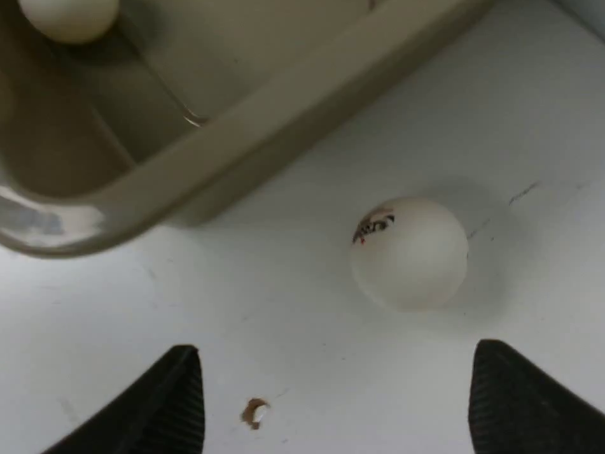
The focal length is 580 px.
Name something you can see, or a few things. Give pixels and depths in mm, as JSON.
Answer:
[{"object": "marked ball", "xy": [409, 255], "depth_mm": 192}]

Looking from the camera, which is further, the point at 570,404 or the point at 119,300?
the point at 119,300

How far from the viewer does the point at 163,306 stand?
0.764 ft

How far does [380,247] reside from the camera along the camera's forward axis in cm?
19.4

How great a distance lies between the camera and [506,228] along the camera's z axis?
23.5cm

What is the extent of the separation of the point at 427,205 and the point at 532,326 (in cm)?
6.5

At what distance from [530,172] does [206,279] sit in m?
0.143

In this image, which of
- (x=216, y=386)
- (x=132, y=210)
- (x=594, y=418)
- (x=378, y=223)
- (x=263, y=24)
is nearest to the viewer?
(x=594, y=418)

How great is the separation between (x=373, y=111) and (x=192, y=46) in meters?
0.094

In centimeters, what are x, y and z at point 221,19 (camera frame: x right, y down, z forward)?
(-4.0, -10.3, 28.9)

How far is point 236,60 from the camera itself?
0.279m

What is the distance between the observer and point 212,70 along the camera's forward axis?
10.91 inches

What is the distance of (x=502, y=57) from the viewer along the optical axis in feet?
0.881

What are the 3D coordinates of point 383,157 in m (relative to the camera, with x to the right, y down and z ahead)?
(0.035, -0.030, 0.252)

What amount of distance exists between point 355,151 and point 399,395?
10.6 cm

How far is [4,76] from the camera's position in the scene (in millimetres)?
214

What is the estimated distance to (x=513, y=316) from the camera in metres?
0.220

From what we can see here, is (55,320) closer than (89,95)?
Yes
